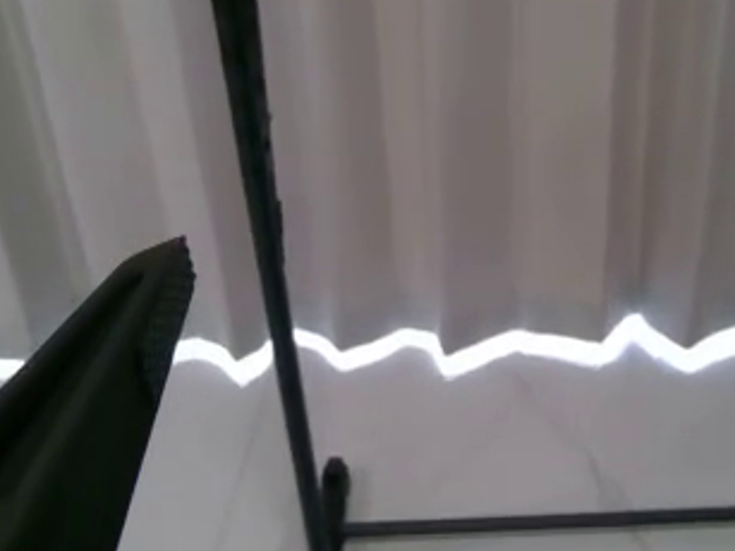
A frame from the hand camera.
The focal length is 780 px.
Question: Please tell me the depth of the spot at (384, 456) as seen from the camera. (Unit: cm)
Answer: Roughly 115.3 cm.

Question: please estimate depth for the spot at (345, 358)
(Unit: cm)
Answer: Roughly 132.6 cm.

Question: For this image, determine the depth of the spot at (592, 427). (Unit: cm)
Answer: Roughly 116.4 cm.

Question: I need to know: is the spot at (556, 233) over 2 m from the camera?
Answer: No.

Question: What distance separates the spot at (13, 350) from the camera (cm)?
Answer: Roughly 138.3 cm.

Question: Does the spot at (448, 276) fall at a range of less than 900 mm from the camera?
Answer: No.

